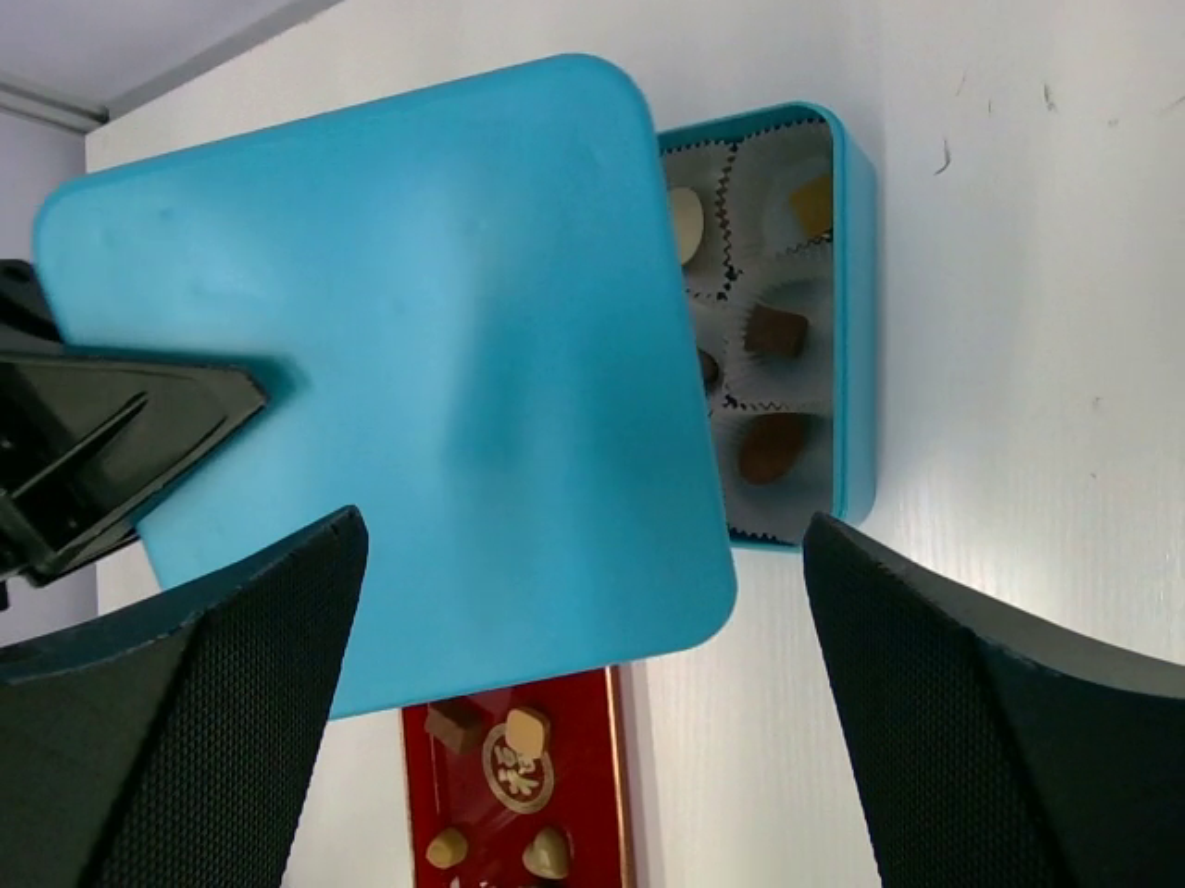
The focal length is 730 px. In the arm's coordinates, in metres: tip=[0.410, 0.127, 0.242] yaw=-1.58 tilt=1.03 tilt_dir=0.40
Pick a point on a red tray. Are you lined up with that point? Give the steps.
Red tray: pixel (487, 794)
Where the gripper would land if lowered straight down: (854, 495)
Error right in the image ≈ -0.229 m
Error up in the image ≈ -0.197 m
Image right, in the arm's axes = (cos(yaw), sin(yaw)) = (cos(-1.58), sin(-1.58)) = (-0.009, -1.000)
Image up, in the arm's axes = (-sin(yaw), cos(yaw)) = (1.000, -0.009)
Move = error right × image right + error up × image up = -0.229 × (-0.009, -1.000) + (-0.197) × (1.000, -0.009) = (-0.195, 0.231) m
New position = tip + move = (0.410, 0.127) + (-0.195, 0.231) = (0.215, 0.358) m
Distance to move = √((-0.195)² + 0.231²) = 0.302 m
Lined up (within 0.02 m)? 0.302 ≥ 0.02, so no
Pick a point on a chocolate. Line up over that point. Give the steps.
Chocolate: pixel (774, 435)
Where the gripper would land if lowered straight down: (854, 495)
Error right in the image ≈ -0.032 m
Error up in the image ≈ 0.028 m
Image right, in the arm's axes = (cos(yaw), sin(yaw)) = (cos(-1.58), sin(-1.58)) = (-0.009, -1.000)
Image up, in the arm's axes = (-sin(yaw), cos(yaw)) = (1.000, -0.009)
Move = error right × image right + error up × image up = -0.032 × (-0.009, -1.000) + 0.028 × (1.000, -0.009) = (0.028, 0.032) m
New position = tip + move = (0.410, 0.127) + (0.028, 0.032) = (0.438, 0.159) m
Distance to move = √(0.028² + 0.032²) = 0.043 m
Lined up before moving (within 0.02 m)? 0.043 ≥ 0.02, so no
